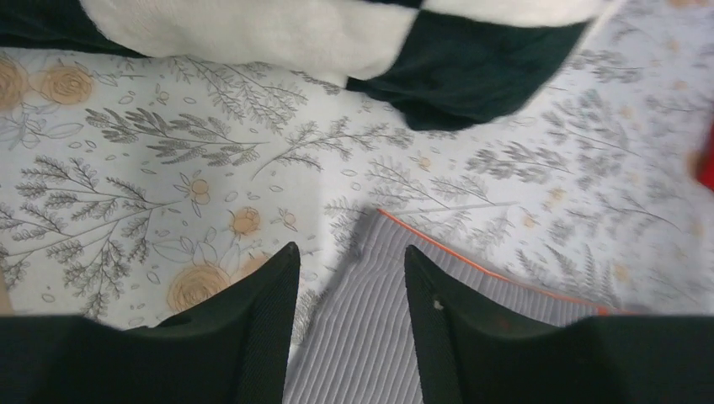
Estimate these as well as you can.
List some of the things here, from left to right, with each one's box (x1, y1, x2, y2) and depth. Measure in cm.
black and white cloth: [0, 0, 609, 130]; 20.3 cm
gray cloth: [284, 214, 597, 404]; 26.1 cm

